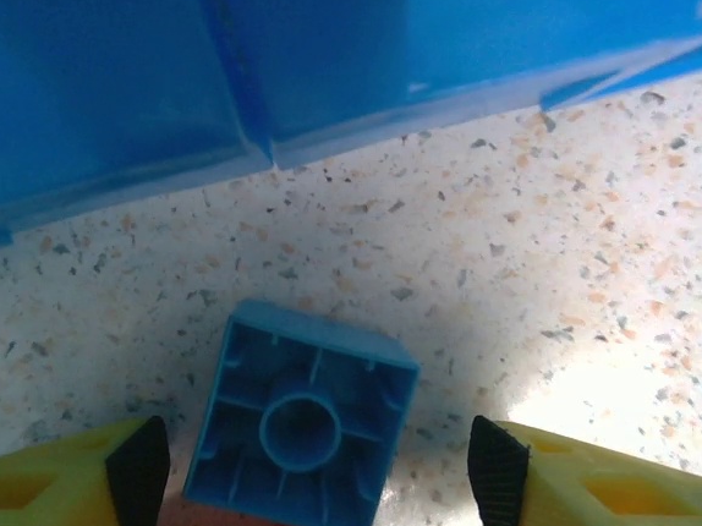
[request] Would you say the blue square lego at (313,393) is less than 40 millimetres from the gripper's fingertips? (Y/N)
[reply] Y.
